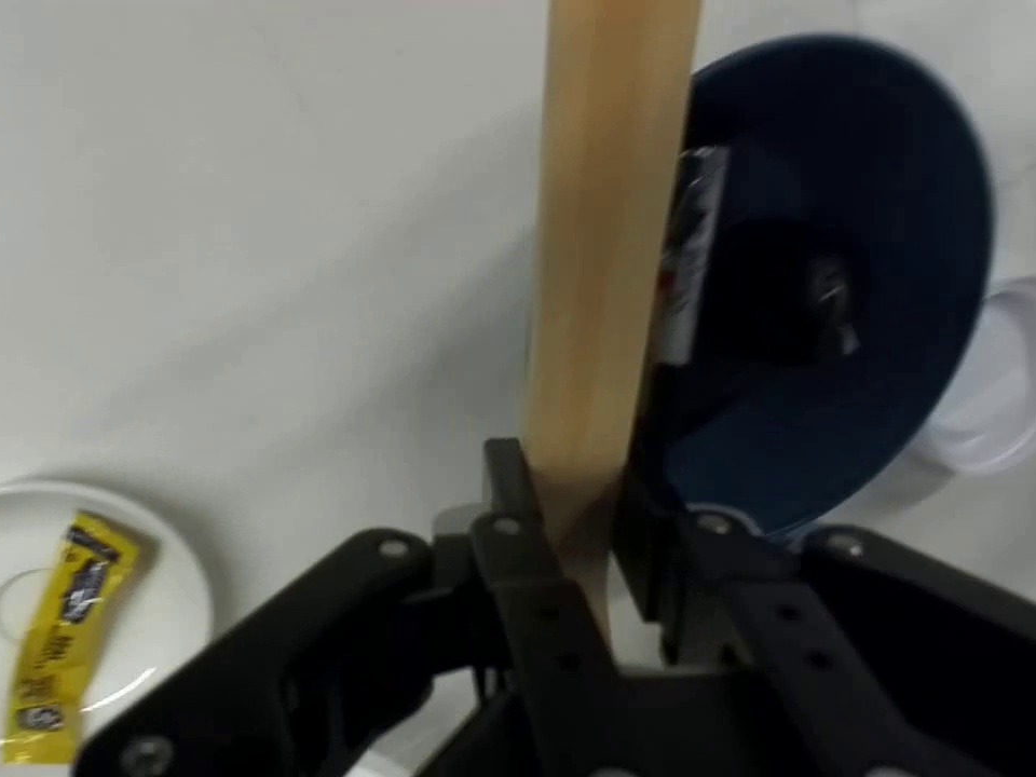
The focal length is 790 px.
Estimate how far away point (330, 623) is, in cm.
10.2
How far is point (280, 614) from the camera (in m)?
0.105
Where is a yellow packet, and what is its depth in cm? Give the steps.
Position in the image: (66, 637)
Endpoints: (26, 631), (97, 655)
Span in pixels = √((97 − 26)² + (655 − 631)²) = 75 px
True span ≈ 2.7 cm
Distance = focal length × true span ÷ span in pixels = 790 × 2.7 ÷ 75 = 28.4 cm
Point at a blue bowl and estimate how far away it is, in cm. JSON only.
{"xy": [907, 217], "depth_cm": 29.5}
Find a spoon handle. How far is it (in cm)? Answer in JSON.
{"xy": [610, 217], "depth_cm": 12.1}
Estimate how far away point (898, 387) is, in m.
0.314
